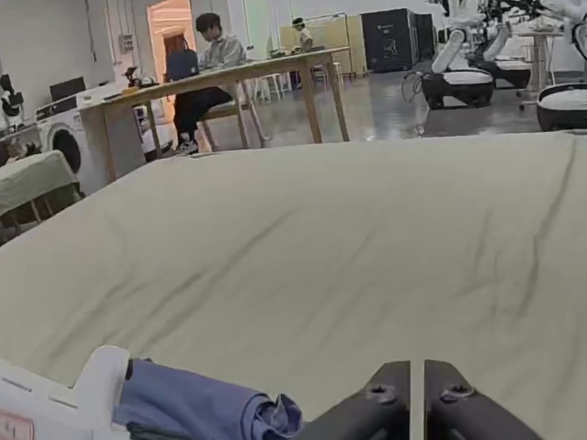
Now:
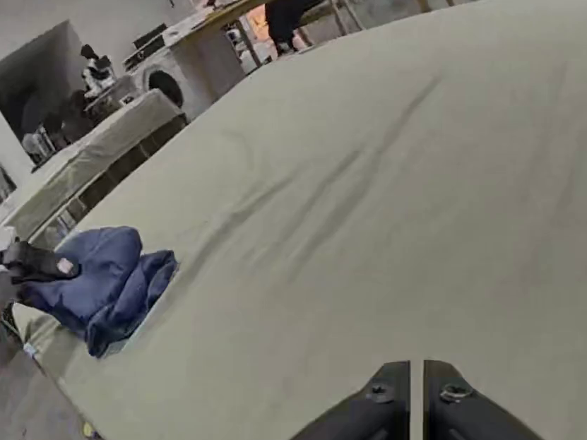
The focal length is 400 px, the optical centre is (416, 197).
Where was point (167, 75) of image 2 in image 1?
[71, 138]
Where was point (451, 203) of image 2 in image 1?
[251, 327]
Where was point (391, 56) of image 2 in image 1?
[258, 186]
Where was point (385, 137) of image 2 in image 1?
[225, 264]
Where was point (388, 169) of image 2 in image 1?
[219, 292]
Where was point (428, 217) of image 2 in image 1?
[233, 335]
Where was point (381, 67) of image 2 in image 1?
[246, 195]
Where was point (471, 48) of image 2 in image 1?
[319, 193]
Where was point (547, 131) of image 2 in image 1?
[337, 282]
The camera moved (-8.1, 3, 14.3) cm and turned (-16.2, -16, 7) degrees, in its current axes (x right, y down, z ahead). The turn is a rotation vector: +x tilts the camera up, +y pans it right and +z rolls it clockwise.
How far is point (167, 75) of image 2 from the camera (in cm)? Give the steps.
In image 1: (71, 138)
Lens distortion: too large to triangulate
Estimated depth ≈ 238.0 cm
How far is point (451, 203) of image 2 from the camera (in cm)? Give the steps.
In image 1: (251, 327)
Lens distortion: too large to triangulate
Estimated depth ≈ 34.1 cm
